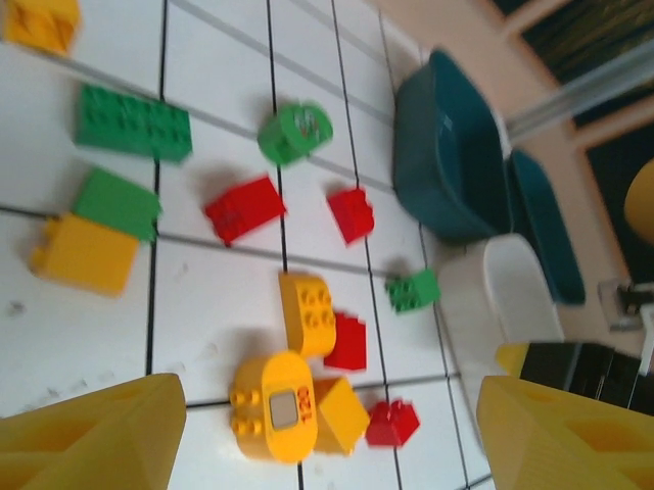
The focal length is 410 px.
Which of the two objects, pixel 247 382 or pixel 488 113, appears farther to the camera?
pixel 488 113

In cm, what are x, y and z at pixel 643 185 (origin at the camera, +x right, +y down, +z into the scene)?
(54.9, -10.7, 69.0)

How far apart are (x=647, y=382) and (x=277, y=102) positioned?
14.68 inches

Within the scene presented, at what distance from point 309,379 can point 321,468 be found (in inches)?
2.86

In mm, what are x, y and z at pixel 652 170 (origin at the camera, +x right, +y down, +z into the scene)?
(561, -131, 685)

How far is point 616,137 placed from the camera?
28.82 inches

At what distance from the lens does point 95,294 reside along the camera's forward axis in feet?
0.695

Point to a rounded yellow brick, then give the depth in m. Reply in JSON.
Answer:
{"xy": [274, 405], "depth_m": 0.230}

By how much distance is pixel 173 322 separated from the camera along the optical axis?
0.236m

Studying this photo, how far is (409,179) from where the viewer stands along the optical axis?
16.66 inches

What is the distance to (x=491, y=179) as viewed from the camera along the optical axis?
1.772 ft

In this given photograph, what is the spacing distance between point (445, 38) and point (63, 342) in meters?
0.655

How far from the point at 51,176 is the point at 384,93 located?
1.298 feet

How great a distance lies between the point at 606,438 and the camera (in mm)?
72

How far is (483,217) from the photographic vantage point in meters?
0.518

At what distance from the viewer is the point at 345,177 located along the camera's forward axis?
0.396 meters

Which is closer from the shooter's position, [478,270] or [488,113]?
[478,270]

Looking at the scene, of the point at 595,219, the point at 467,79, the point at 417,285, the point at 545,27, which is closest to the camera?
the point at 417,285
